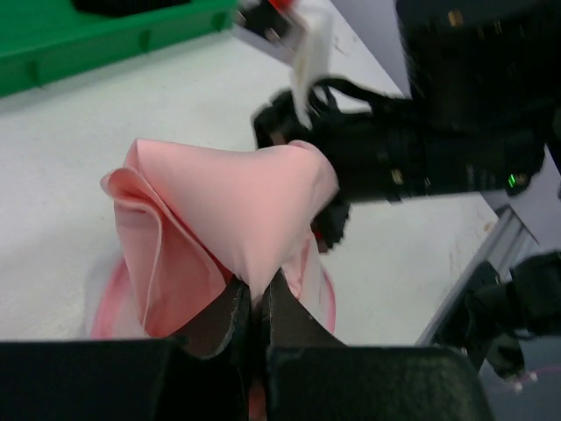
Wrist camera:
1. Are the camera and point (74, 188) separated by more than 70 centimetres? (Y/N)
N
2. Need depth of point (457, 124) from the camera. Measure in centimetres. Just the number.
14.6
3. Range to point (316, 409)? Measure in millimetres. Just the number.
30
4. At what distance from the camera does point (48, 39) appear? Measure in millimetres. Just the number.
281
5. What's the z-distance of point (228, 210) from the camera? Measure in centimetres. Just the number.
11.6
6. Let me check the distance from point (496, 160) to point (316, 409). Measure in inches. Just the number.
6.7
